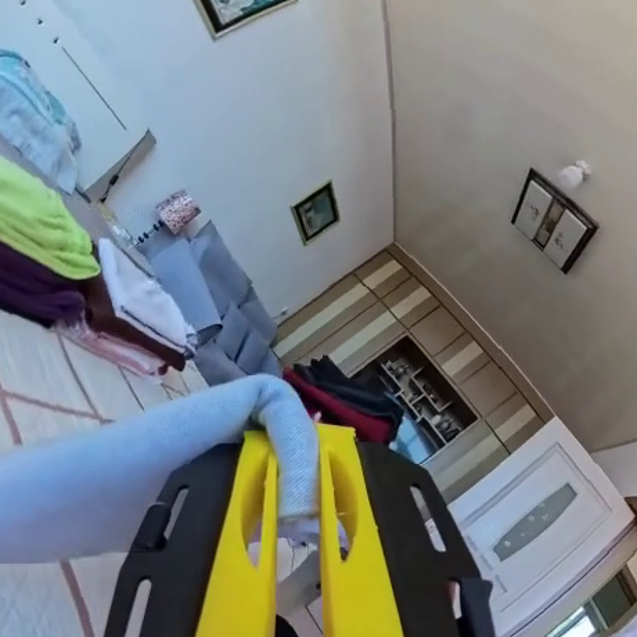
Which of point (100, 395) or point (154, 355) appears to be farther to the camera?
point (154, 355)

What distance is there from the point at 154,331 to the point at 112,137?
2.535m

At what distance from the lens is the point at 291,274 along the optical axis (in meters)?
5.429

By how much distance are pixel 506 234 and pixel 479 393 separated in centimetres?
234.6

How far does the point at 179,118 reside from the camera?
3.036 meters

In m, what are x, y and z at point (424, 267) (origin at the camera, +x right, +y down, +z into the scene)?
(1.579, -0.802, 5.875)

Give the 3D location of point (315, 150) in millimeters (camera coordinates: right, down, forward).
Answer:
(-13, -1821, 4125)

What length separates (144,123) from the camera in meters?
2.887

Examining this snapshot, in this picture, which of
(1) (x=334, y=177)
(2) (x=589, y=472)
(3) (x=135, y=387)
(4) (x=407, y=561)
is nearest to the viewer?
(4) (x=407, y=561)

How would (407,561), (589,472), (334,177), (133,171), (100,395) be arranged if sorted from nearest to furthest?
(407,561)
(100,395)
(589,472)
(133,171)
(334,177)

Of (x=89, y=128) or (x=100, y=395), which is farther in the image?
(x=89, y=128)

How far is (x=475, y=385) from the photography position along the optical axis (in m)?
5.246

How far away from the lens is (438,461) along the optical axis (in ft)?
16.293

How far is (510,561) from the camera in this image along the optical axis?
2.427 m

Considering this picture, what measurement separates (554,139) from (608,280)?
121.5cm

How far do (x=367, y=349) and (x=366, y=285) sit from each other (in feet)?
3.400

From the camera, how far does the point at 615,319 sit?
2976 mm

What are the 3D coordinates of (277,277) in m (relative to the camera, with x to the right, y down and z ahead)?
(-0.539, -0.560, 5.302)

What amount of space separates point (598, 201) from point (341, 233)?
3.407 metres

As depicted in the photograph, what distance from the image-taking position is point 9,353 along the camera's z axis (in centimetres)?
61.6

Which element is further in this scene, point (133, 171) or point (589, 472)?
point (133, 171)

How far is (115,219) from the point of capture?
10.563 ft

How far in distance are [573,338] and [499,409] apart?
1751mm
